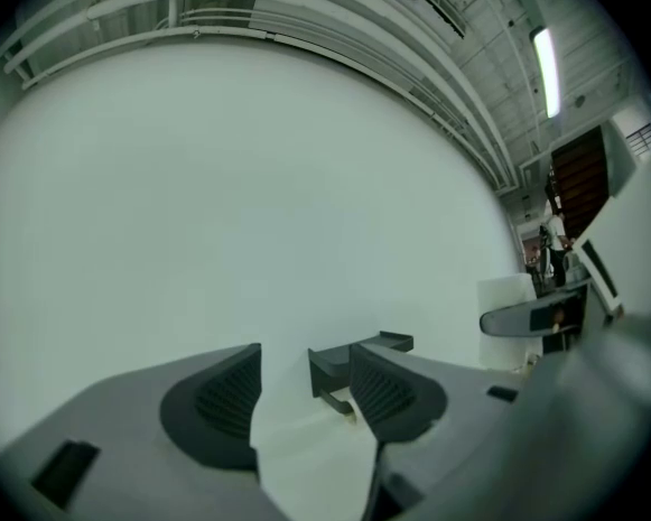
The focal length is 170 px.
Between the holder @ (x=343, y=365) and point (x=223, y=171), the distance is 15.9 inches.
Given the holder @ (x=343, y=365) and point (x=229, y=258), the farther one from the lens is point (x=229, y=258).
Of the pair point (x=452, y=196) and point (x=264, y=245), the one farther out is point (x=452, y=196).
Between point (x=452, y=196) and point (x=171, y=183), the distance is 45.5 inches.
In this image, the depth of point (x=223, y=171) is roughly 11.1 inches.
Point (x=388, y=217) lies at roughly 18.1 inches from the camera.
